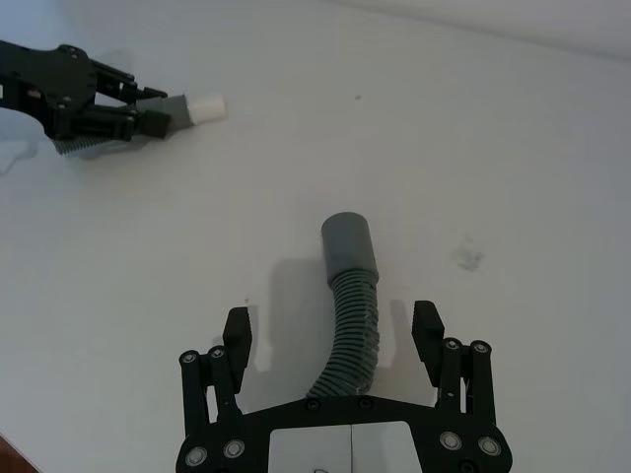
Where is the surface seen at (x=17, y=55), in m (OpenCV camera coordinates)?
(-0.194, -0.119, 0.253)

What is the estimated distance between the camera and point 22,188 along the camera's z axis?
0.931 feet

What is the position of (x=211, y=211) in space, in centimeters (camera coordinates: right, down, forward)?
(-6.6, -1.7, 25.3)

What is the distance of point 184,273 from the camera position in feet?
0.758

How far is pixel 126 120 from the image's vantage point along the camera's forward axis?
28.4 centimetres

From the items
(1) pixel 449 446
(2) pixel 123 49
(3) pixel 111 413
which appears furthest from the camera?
(2) pixel 123 49

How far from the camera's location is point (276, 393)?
0.194 metres

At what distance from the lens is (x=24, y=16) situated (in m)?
0.444

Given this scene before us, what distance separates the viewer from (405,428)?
10.6 cm

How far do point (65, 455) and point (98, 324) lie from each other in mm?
66

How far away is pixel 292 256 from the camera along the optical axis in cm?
23.2

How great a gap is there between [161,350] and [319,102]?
207 mm

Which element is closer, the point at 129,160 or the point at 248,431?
the point at 248,431

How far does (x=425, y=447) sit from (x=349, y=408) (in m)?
0.023

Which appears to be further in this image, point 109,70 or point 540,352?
point 109,70

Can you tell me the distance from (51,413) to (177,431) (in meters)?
0.072

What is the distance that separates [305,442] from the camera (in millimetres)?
102

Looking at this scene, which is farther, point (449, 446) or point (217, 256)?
point (217, 256)

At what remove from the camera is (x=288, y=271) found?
0.744 ft

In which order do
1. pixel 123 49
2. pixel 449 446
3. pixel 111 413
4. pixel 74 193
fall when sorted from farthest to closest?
pixel 123 49, pixel 74 193, pixel 111 413, pixel 449 446

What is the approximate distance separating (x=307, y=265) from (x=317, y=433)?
0.130m

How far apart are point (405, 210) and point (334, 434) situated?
0.548 feet

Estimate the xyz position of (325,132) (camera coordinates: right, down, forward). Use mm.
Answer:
(9, -76, 283)
